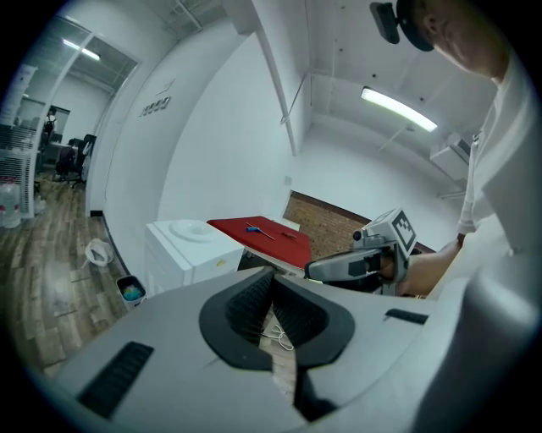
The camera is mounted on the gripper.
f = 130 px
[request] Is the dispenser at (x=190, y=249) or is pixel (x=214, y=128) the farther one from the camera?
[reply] Pixel (x=214, y=128)
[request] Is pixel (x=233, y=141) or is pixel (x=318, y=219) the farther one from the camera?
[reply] Pixel (x=318, y=219)
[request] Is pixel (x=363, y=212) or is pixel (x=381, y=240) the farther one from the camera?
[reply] Pixel (x=363, y=212)
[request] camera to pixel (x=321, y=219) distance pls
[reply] 2.79 m
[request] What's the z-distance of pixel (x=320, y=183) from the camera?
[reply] 2.63 m
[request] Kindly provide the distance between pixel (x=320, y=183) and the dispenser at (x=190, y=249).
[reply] 2.74 m
